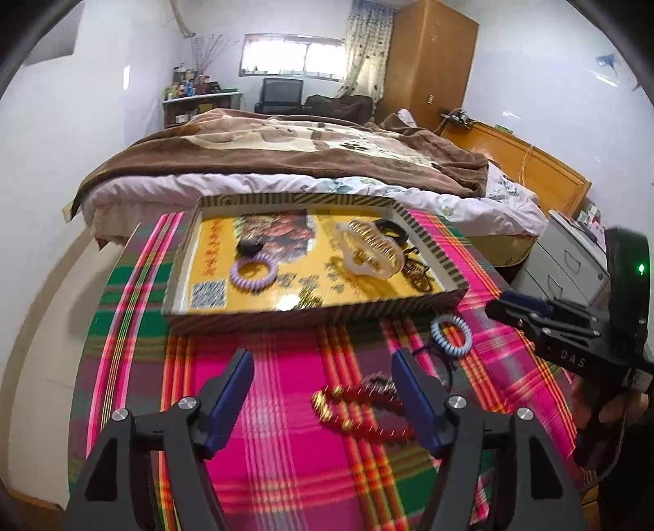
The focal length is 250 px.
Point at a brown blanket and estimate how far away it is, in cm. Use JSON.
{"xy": [223, 141], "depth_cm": 77.6}
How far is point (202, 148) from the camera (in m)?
0.706
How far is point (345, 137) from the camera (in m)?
1.234
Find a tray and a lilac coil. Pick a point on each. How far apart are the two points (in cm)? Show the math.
Tray: at (298, 221), depth ≈ 36.6 cm
Lilac coil: at (262, 257), depth ≈ 28.2 cm
Gap in the image plane ≈ 7.1 cm
Depth gap = 36.6 − 28.2 = 8.4 cm
Total distance = √(gap in the image plane² + depth gap²) = √(7.1² + 8.4²) = 11.0 cm
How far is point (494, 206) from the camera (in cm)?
80.2
